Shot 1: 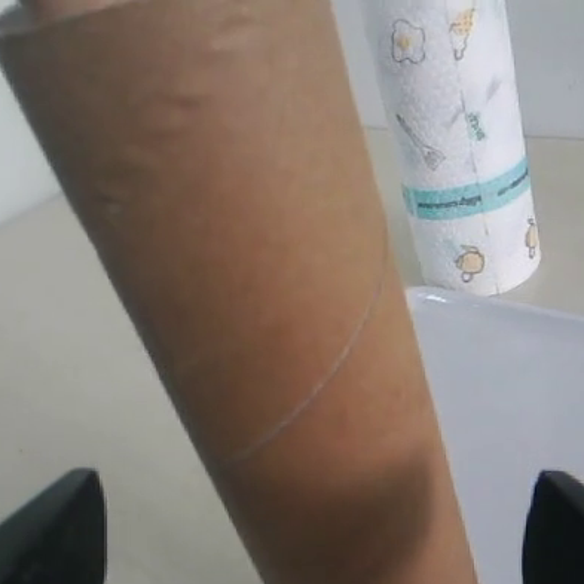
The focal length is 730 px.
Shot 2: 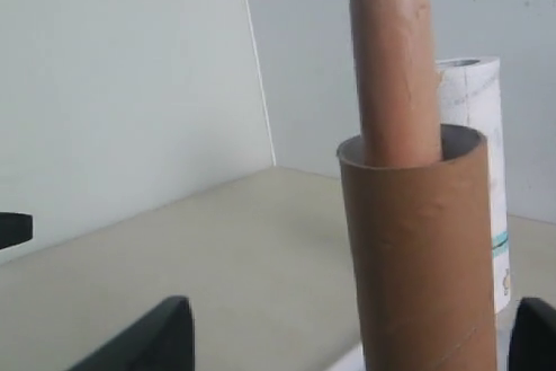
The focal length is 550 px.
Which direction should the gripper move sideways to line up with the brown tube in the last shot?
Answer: Right.
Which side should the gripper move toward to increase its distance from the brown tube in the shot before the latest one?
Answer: Right.
